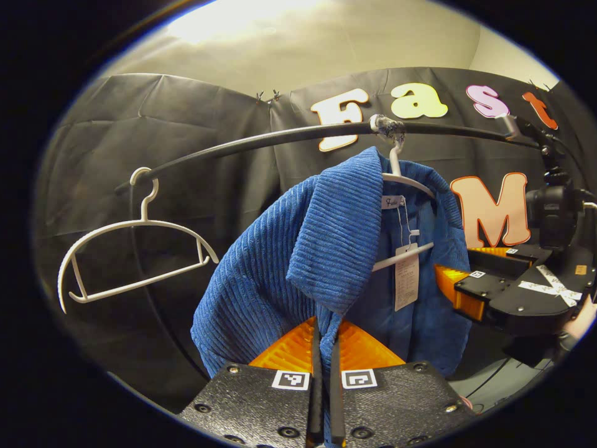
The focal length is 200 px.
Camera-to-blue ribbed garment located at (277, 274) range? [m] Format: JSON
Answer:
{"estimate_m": 0.119}
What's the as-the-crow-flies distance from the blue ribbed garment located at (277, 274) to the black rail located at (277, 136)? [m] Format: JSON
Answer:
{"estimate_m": 0.165}
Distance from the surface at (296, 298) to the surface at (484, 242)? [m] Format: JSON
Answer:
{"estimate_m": 0.658}
